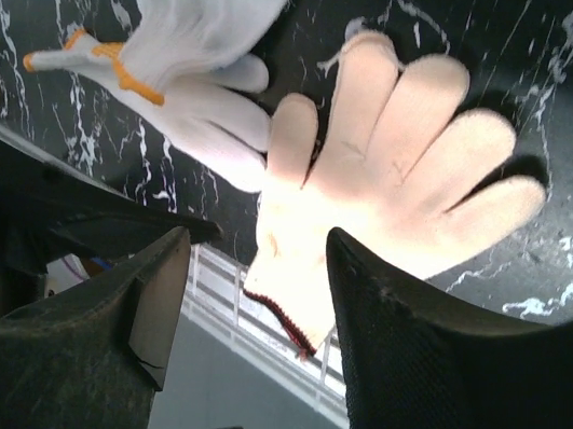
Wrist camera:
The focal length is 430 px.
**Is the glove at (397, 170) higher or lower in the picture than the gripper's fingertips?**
Higher

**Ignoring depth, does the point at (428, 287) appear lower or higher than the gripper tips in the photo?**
Lower

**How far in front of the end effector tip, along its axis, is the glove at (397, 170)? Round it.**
3in

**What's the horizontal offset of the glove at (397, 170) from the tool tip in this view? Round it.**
Right 3in

